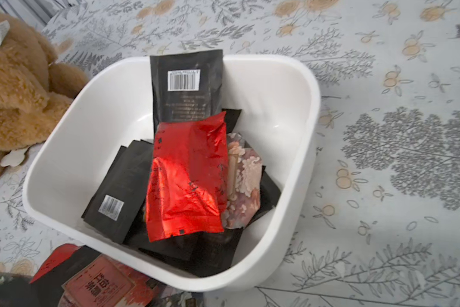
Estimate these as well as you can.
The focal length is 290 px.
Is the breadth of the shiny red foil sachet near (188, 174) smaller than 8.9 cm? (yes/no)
Yes.
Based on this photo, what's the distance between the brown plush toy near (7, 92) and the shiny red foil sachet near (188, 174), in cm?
27 cm.
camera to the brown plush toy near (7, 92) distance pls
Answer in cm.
32 cm.
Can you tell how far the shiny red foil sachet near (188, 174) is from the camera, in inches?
7 in.
